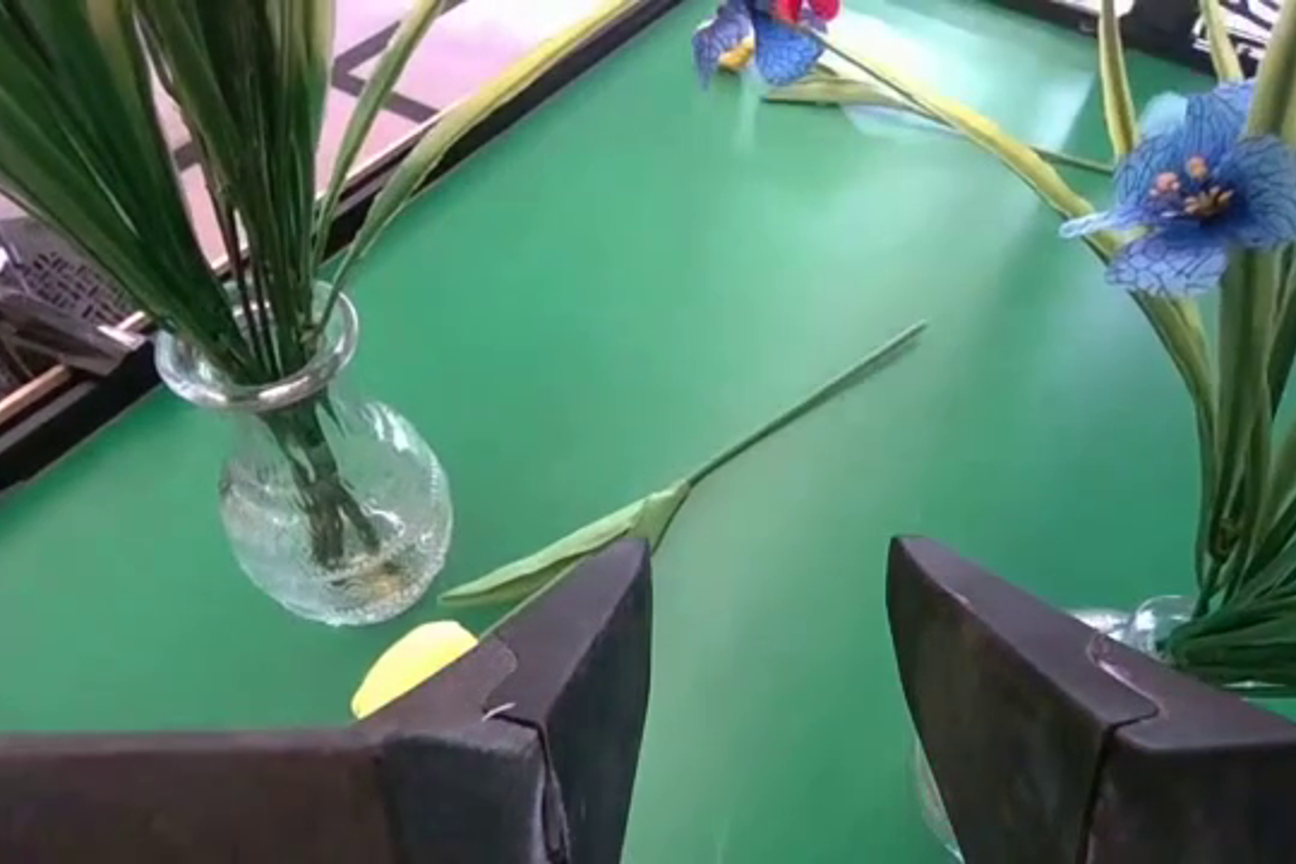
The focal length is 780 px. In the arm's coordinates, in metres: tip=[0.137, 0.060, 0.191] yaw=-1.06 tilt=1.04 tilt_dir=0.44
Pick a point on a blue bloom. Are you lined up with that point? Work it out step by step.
Blue bloom: pixel (1206, 181)
Going straight down, the gripper lands at: (663, 862)
Offset right in the image ≈ 0.060 m
Offset up in the image ≈ 0.048 m
Image right, in the arm's axes = (cos(yaw), sin(yaw)) = (cos(-1.06), sin(-1.06)) = (0.489, -0.872)
Image up, in the arm's axes = (-sin(yaw), cos(yaw)) = (0.872, 0.489)
Move = offset right × image right + offset up × image up = 0.060 × (0.489, -0.872) + 0.048 × (0.872, 0.489) = (0.071, -0.029) m
Target = tip + move = (0.137, 0.060) + (0.071, -0.029) = (0.208, 0.031) m
Length of the move = √(0.071² + (-0.029)²) = 0.077 m
Lined up (within 0.02 m)? 0.077 ≥ 0.02, so no
